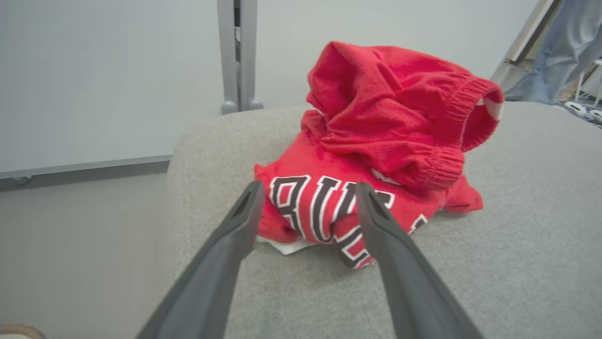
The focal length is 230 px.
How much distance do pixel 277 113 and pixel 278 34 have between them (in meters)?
0.285

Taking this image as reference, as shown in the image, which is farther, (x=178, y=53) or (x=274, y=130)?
(x=178, y=53)

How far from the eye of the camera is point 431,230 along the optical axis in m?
0.222

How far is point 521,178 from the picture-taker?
0.310 metres

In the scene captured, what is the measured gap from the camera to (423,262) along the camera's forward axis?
6.7 cm

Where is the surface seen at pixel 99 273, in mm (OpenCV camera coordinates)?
(-428, 224, 472)

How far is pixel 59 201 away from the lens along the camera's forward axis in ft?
1.916

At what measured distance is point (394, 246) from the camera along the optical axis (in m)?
0.073

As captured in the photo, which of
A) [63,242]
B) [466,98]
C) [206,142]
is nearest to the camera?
[466,98]

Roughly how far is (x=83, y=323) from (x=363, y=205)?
595 mm

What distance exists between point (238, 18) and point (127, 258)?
1.955ft

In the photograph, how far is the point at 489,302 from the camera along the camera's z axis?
0.176 metres

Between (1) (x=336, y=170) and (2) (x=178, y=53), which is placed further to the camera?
(2) (x=178, y=53)

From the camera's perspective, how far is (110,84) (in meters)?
0.498

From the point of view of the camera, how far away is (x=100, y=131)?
1.810ft

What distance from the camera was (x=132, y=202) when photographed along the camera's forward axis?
2.023 ft

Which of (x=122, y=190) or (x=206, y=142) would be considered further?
(x=122, y=190)

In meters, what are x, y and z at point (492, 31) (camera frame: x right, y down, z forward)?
(0.664, -0.474, 0.770)

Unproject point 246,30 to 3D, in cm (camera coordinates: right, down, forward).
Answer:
(-12.6, -31.9, 53.0)

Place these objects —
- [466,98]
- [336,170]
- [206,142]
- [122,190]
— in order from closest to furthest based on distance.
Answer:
[466,98] → [336,170] → [206,142] → [122,190]

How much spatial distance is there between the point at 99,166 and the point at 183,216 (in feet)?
1.795

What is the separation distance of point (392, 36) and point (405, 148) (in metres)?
0.658

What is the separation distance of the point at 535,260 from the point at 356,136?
222 millimetres
